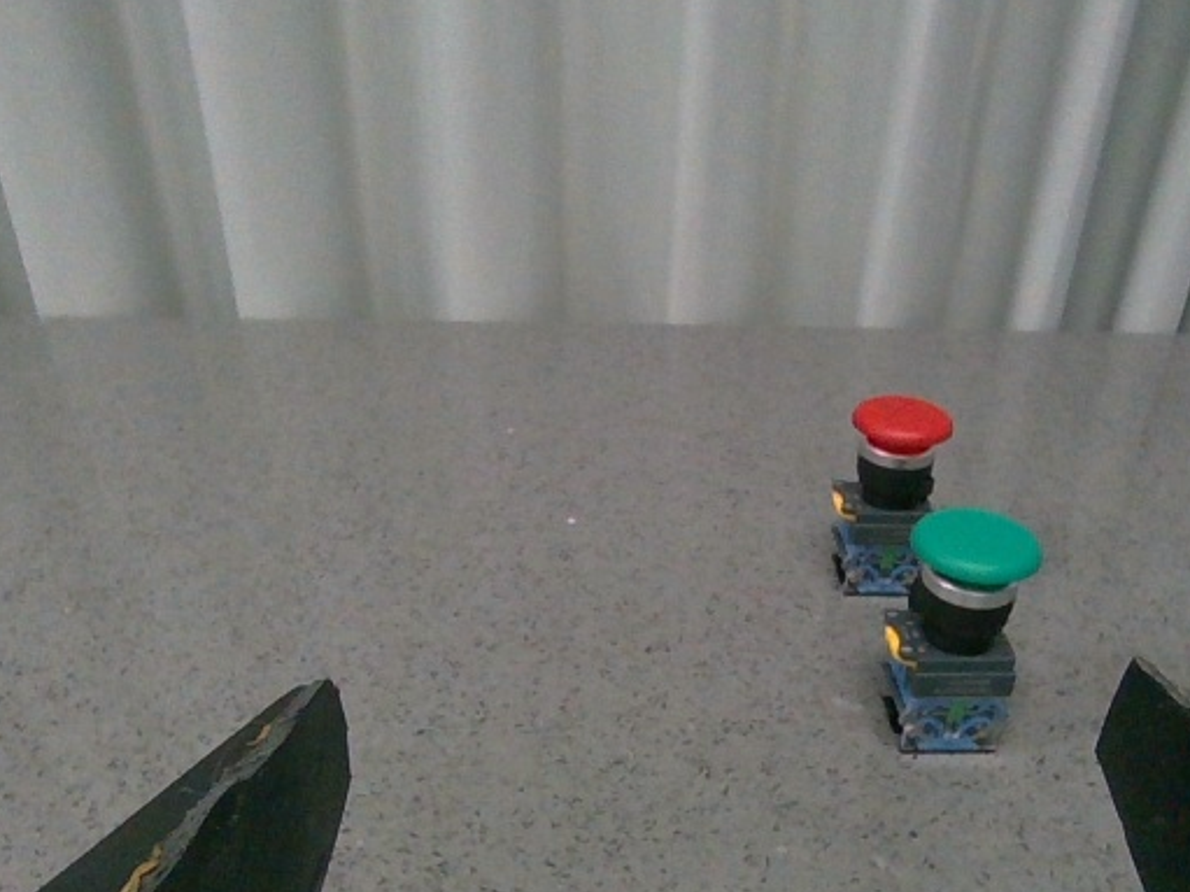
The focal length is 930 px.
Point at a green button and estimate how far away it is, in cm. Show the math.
Pixel: (981, 550)
Endpoints: (913, 531), (1039, 563)
Size in pixels = sqrt((1039 - 913)^2 + (563 - 531)^2) = 130 px
Physical size ≈ 3.7 cm
Distance from the camera = focal length * physical size / size in pixels = 930 * 3.7 / 130 = 26.5 cm
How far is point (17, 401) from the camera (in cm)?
54.2
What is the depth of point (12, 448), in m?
0.491
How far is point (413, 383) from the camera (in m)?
0.576
